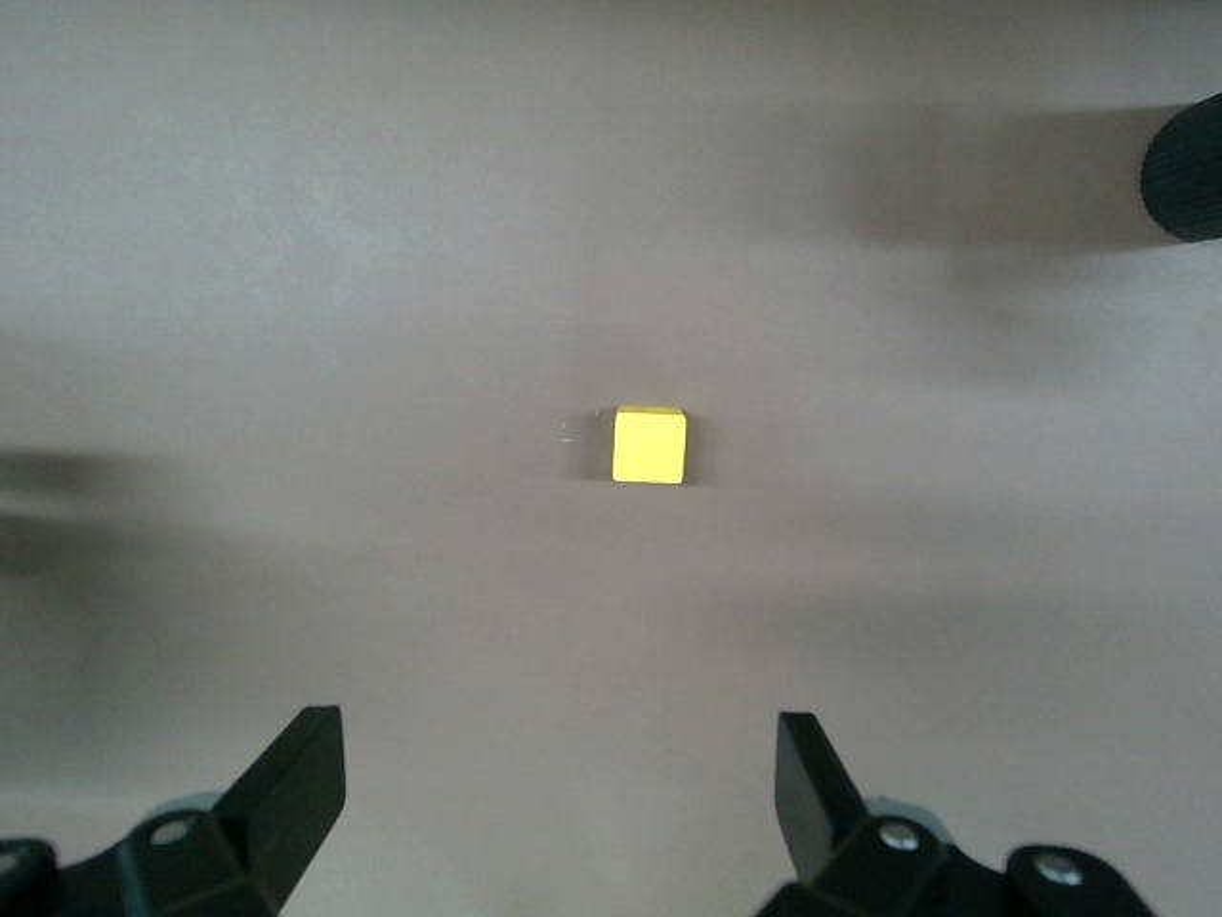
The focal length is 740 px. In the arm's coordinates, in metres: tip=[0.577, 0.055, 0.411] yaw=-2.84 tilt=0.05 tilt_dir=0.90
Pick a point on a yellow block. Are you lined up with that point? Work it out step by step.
Yellow block: pixel (652, 434)
Going straight down, the gripper lands at: (615, 472)
Gap right in the image ≈ 0.026 m
Gap up in the image ≈ 0.026 m
Image right, in the arm's axes = (cos(yaw), sin(yaw)) = (cos(-2.84), sin(-2.84)) = (-0.955, -0.297)
Image up, in the arm's axes = (-sin(yaw), cos(yaw)) = (0.297, -0.955)
Move = gap right × image right + gap up × image up = 0.026 × (-0.955, -0.297) + 0.026 × (0.297, -0.955) = (-0.017, -0.033) m
New position = tip + move = (0.577, 0.055) + (-0.017, -0.033) = (0.560, 0.022) m
Distance to move = √((-0.017)² + (-0.033)²) = 0.037 m
Lined up (within 0.02 m)? 0.037 ≥ 0.02, so no
